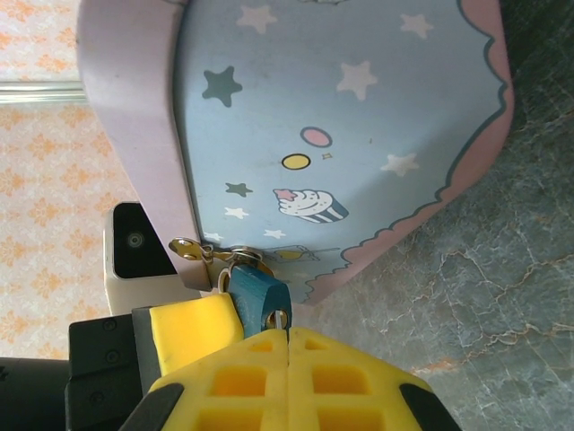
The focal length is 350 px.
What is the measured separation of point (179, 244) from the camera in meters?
0.123

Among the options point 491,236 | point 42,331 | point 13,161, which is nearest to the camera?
point 491,236

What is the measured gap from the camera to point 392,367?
0.070m

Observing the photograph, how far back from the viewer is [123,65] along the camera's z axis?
0.202 feet

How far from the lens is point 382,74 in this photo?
0.200 feet

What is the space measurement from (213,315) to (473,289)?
10.2 cm

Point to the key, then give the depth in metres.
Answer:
(281,316), 0.114 metres

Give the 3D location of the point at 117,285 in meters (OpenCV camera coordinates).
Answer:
(-0.093, 0.039, 0.188)

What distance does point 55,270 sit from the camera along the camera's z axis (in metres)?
0.689

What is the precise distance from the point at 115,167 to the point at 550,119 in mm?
804

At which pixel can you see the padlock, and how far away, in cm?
(255, 298), 11.2 cm

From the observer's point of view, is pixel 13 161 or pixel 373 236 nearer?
pixel 373 236

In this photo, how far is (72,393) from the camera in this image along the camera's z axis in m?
0.146

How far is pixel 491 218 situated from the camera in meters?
0.128

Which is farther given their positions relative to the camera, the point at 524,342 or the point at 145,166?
the point at 524,342

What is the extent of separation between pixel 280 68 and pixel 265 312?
75mm

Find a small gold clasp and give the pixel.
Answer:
[190, 250]

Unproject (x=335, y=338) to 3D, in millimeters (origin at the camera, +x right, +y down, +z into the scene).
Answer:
(39, 107, 300)

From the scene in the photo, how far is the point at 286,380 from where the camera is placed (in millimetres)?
65

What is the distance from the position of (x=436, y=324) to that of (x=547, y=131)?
100 mm
